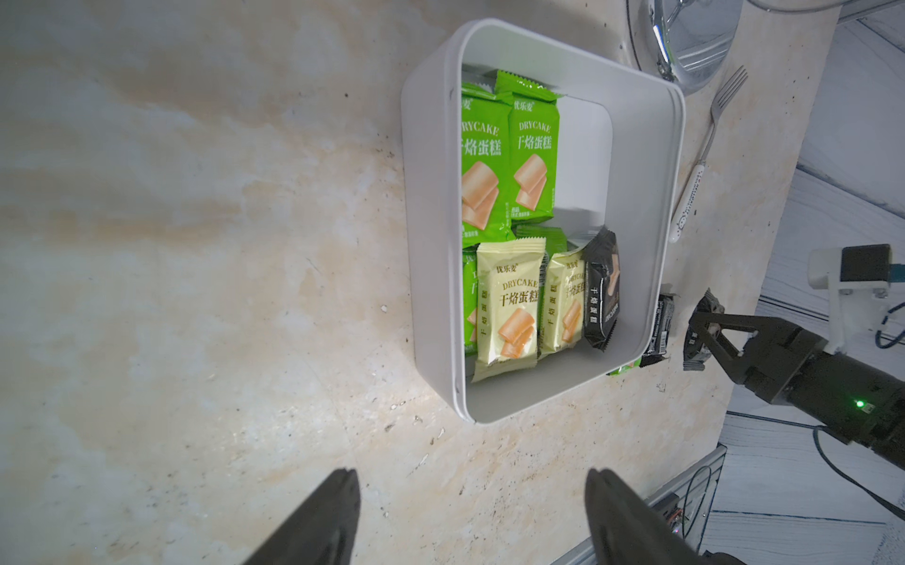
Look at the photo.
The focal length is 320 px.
Prompt: Seen from the wrist camera, if a straight sideways move brings the gripper against the green cookie packet at pixel (x=532, y=118), which side of the green cookie packet at pixel (x=532, y=118), right or left, gets touched?
Response: left

Prompt: If the next step is grabbing the green cookie packet at pixel (x=532, y=118), which way, right or left in the camera image, should the gripper head?
Response: right

Prompt: Is it true that the part of the storage box at pixel (x=620, y=108) is anywhere but the left half of the image?
Response: yes

